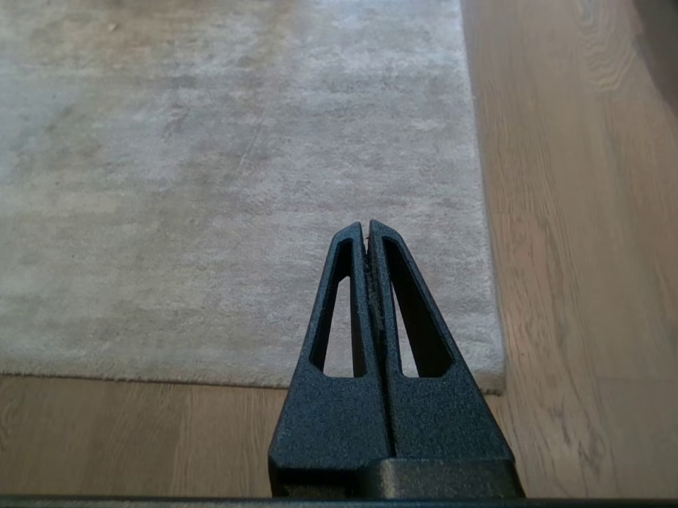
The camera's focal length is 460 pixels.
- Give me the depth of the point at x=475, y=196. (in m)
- about 0.868 meters
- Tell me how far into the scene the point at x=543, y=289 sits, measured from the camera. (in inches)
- about 30.9 inches
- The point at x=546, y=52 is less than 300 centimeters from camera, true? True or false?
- true
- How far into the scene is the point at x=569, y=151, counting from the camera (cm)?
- about 92.5 centimeters
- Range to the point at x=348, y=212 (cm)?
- about 82.6 centimeters
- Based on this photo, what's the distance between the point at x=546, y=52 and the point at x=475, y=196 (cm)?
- about 45.8 centimeters
